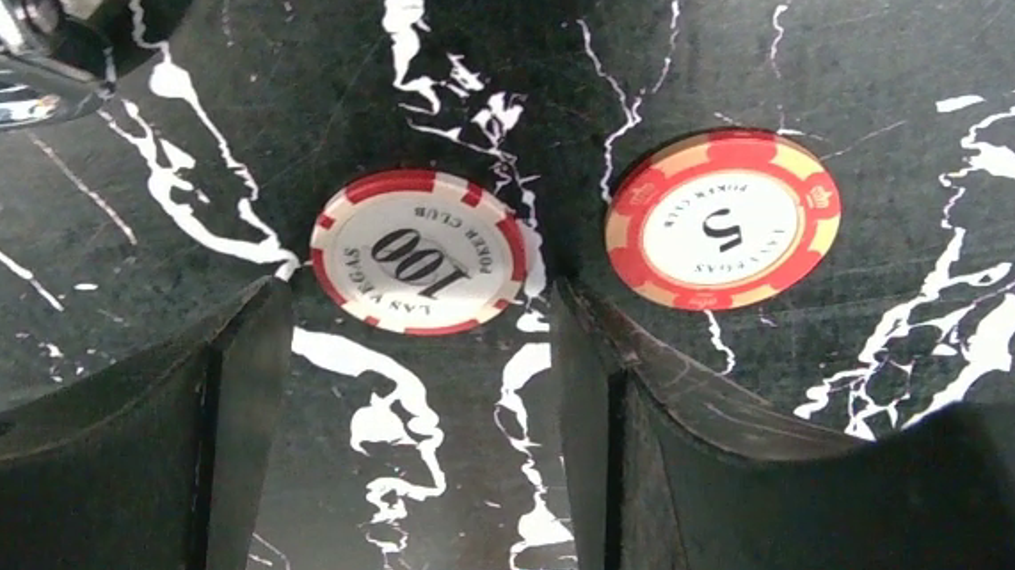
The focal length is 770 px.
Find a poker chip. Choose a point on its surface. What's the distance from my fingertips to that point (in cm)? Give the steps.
Where the fingertips would meet: pixel (415, 294), depth ≈ 14.9 cm
Poker chip: pixel (724, 217), depth ≈ 13.4 cm
Ahead = object depth − fingertip depth = 13.4 − 14.9 = -1.5 cm
Right of the fingertips ≈ 5.4 cm
Down from the fingertips ≈ -1.5 cm
Total distance = √(ahead² + right² + down²) = √((-1.5)² + 5.4² + (-1.5)²) = 5.8 cm
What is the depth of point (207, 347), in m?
0.103
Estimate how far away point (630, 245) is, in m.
0.138
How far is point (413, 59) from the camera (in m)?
0.120
